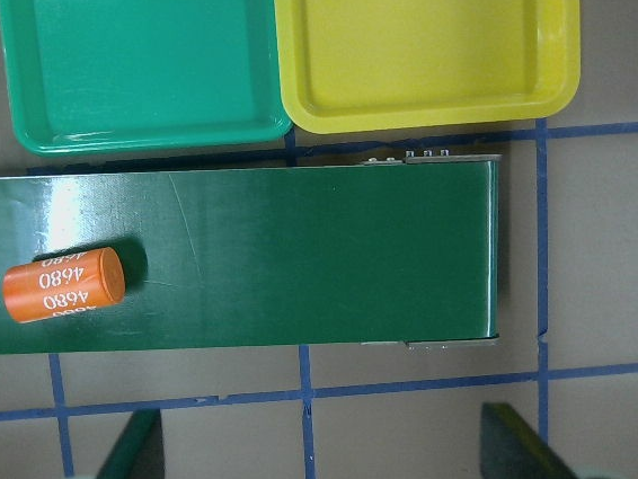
Forward distance along the gripper's pointing direction, fingertips to the orange cylinder in cm? Just the number.

25.2

sideways offset the orange cylinder vs gripper
(in cm) Just the number. Count right as positive.

-17.7

